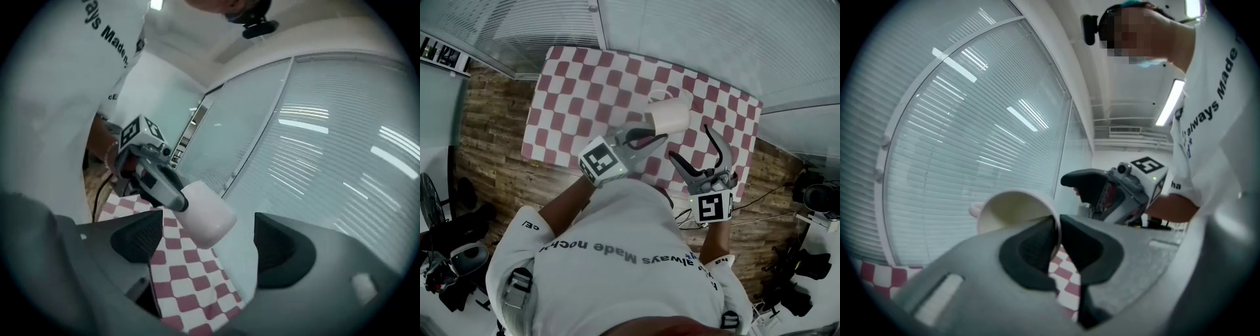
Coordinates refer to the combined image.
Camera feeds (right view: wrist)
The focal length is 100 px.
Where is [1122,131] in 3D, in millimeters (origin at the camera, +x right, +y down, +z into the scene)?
(2217, -1134, 2673)

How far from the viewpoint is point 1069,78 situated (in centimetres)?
117.6

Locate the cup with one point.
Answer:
(1012, 211)

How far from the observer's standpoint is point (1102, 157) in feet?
10.816

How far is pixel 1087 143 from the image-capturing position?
2346mm

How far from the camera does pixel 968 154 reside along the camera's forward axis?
1.117ft

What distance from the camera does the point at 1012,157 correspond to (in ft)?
1.824

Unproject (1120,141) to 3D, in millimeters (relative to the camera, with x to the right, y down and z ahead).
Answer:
(2170, -847, 2760)

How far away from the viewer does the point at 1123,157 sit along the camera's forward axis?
3.025 m

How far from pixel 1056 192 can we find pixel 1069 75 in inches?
65.75

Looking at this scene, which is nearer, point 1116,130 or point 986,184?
point 986,184

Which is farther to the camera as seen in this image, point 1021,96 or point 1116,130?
point 1116,130

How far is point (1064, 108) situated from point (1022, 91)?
28.50 inches

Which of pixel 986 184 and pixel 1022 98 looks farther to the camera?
pixel 1022 98

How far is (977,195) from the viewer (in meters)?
0.379

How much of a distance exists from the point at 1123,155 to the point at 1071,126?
9.212ft

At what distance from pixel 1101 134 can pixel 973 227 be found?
12.514 ft

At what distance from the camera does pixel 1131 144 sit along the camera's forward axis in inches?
107.37
